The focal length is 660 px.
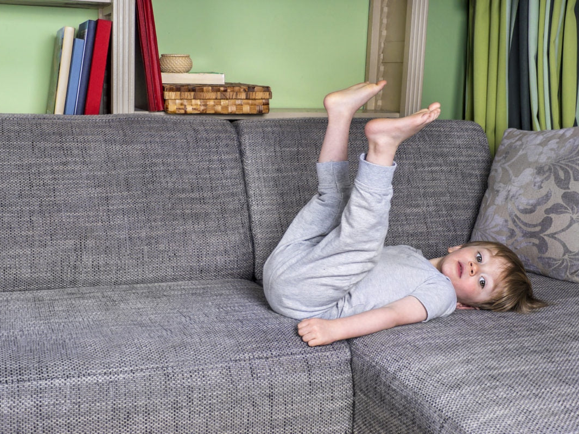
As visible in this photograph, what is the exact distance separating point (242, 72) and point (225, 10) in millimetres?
225

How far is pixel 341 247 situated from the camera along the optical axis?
1.28 meters

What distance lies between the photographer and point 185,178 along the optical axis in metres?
1.62

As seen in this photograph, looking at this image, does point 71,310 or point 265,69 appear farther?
point 265,69

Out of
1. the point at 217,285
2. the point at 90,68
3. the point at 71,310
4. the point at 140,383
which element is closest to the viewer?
the point at 140,383

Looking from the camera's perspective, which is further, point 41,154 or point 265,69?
point 265,69

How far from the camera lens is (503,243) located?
1.69 metres

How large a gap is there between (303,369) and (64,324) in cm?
45

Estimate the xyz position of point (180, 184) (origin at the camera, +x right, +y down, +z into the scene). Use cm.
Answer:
(-26, -8, 161)

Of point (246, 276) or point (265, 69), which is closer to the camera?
point (246, 276)

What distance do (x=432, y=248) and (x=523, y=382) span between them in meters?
0.77

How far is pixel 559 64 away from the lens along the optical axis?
2.24 meters

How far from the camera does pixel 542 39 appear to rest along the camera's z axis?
7.25 feet

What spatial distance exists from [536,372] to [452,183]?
0.85m

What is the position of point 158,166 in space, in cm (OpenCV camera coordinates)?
(-32, -12, 160)

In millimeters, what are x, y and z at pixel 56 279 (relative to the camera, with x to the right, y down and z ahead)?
(-522, 139, 1476)

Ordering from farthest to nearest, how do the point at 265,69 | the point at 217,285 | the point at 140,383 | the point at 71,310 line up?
the point at 265,69 → the point at 217,285 → the point at 71,310 → the point at 140,383

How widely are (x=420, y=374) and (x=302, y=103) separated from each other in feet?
5.31

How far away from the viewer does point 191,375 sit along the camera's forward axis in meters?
1.10

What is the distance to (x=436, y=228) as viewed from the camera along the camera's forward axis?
1781 millimetres

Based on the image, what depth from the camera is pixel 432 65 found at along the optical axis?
105 inches

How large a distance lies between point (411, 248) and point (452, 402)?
64cm

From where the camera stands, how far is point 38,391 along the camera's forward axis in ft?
3.34
